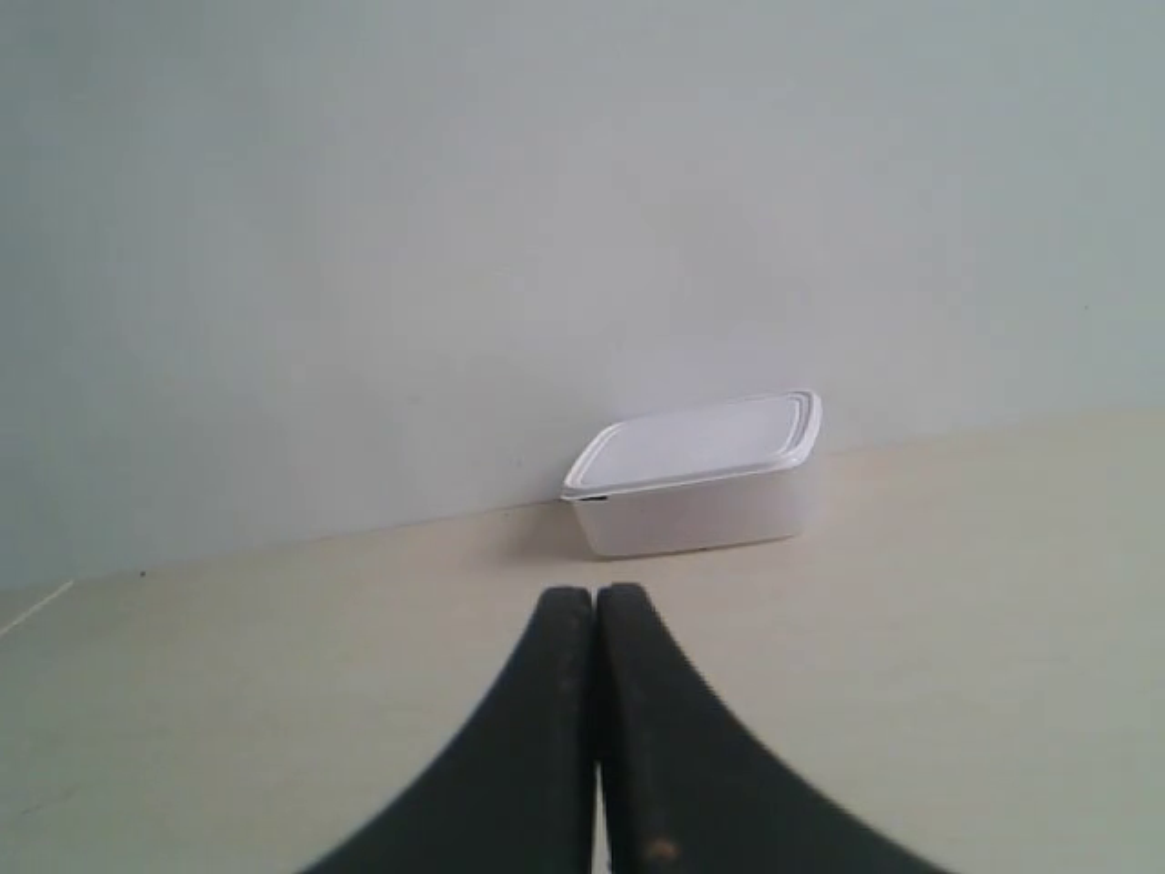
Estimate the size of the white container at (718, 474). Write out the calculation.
Real size: about 18.2 cm
Opposite edges: (563, 496), (811, 460)
Size in pixels = sqrt((811 - 563)^2 + (496 - 460)^2) = 251 px
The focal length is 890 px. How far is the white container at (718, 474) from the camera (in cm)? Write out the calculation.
Depth = focal length * real size / size in pixels = 890 * 18.2 / 251 = 64.5 cm
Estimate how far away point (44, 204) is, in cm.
82.8
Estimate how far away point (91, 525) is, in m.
1.00
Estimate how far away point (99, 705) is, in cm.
71.5
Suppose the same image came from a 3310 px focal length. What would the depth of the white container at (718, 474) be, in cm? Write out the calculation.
Depth = focal length * real size / size in pixels = 3310 * 18.2 / 251 = 240.0 cm
